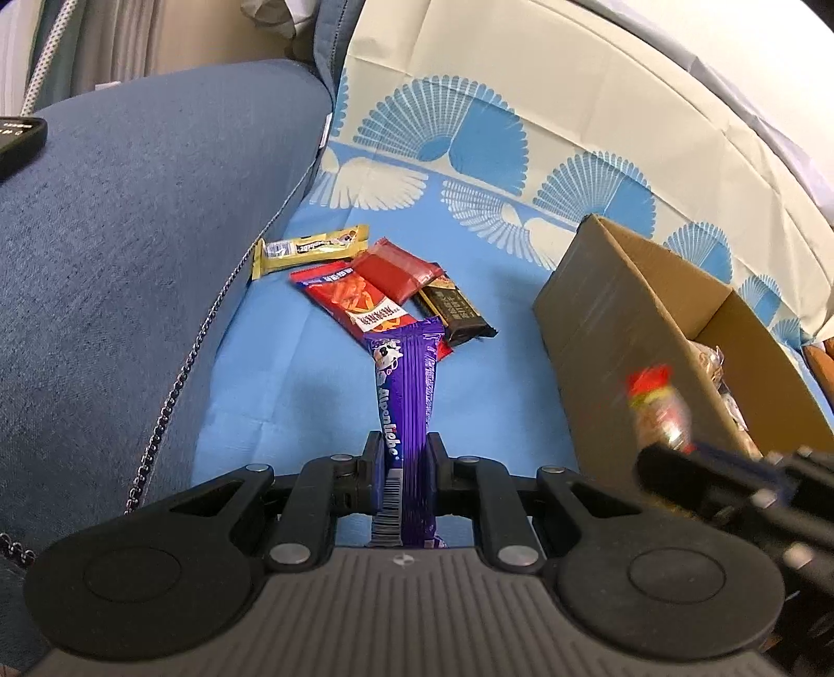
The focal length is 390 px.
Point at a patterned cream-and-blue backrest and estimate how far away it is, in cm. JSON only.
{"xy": [522, 104], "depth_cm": 51.3}
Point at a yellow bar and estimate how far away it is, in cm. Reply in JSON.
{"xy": [310, 249], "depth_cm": 35.2}
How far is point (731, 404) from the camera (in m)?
0.300
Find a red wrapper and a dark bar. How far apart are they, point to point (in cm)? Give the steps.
Red wrapper: pixel (399, 268), depth ≈ 36.1 cm
Dark bar: pixel (456, 313), depth ≈ 34.5 cm
Difference in the image plane ≈ 6.7 cm
Depth difference = 36.1 - 34.5 = 1.6 cm
Straight-line distance = sqrt(difference in the image plane^2 + depth difference^2) = sqrt(6.7^2 + 1.6^2) = 6.9 cm
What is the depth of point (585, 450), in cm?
28.1
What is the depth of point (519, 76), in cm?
48.8
